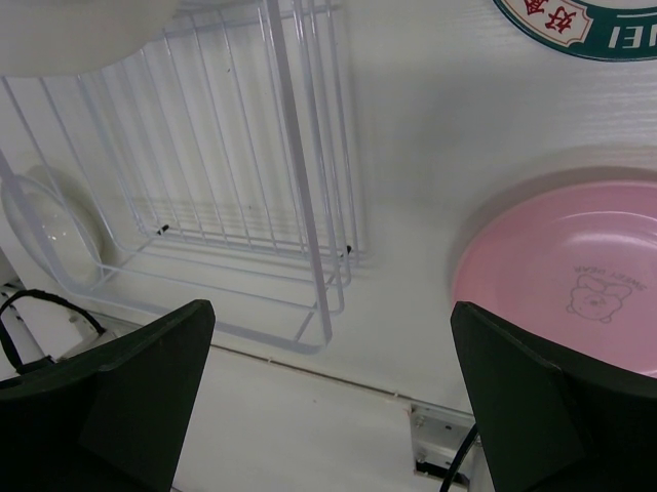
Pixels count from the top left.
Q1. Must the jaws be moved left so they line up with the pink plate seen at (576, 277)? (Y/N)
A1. N.

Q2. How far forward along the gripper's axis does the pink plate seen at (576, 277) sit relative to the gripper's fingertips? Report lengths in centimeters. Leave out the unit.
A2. 8.9

